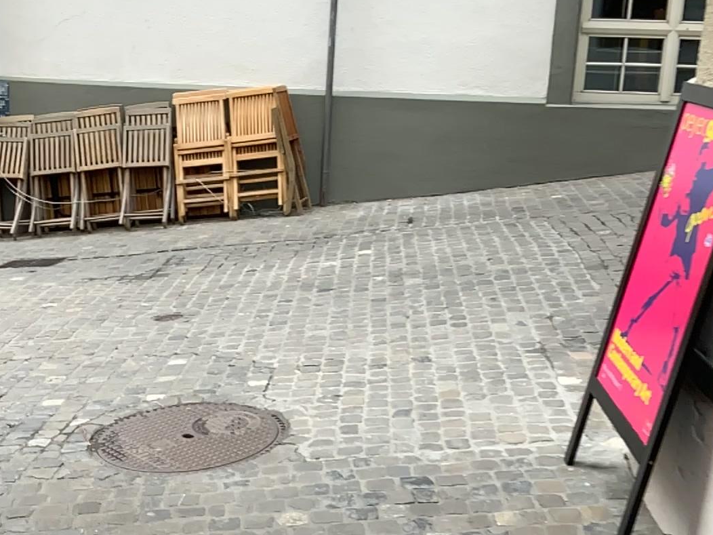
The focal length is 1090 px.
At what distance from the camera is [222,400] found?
175 inches

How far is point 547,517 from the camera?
325cm

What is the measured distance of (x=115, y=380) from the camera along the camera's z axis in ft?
15.7

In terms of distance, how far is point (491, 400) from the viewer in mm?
4258

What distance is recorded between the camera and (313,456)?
379cm

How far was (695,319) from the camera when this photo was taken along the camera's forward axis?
3.11 meters

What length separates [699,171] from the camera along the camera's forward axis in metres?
3.11

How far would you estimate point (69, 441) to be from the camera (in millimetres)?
4041

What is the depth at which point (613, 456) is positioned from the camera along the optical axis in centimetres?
371
